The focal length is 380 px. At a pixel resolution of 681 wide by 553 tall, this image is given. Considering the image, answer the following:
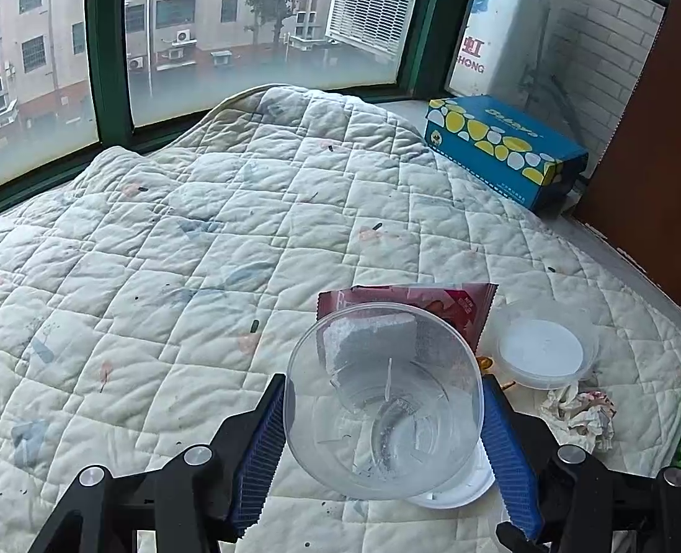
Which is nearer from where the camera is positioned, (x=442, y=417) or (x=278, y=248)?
(x=442, y=417)

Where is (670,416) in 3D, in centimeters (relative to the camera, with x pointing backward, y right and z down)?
(-25.8, 32.9, 14.3)

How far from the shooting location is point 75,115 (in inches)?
17.05

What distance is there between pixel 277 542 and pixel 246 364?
0.449ft

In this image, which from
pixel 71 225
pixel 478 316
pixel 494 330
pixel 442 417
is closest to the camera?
pixel 442 417

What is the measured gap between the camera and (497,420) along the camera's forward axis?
91 mm

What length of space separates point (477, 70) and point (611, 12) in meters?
0.51

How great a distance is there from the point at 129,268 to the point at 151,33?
0.36 m

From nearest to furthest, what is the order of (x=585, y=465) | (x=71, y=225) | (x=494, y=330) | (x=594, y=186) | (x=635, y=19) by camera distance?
(x=585, y=465), (x=494, y=330), (x=71, y=225), (x=594, y=186), (x=635, y=19)

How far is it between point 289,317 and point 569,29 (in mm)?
1227

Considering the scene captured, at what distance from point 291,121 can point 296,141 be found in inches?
1.80

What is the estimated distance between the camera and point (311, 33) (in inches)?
23.21

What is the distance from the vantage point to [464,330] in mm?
280

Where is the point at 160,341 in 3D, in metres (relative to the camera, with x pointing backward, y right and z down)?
(-0.290, -0.151, 0.053)

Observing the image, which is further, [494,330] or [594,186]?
[594,186]

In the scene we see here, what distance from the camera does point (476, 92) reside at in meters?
0.92

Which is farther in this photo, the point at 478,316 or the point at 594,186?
the point at 594,186

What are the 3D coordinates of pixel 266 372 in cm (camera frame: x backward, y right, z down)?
(-28.4, -5.8, 7.3)

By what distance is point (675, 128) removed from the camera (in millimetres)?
315

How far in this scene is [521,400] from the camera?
280 millimetres

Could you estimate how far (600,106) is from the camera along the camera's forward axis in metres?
0.90

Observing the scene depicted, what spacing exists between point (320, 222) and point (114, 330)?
24.0 centimetres

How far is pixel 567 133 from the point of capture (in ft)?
3.28
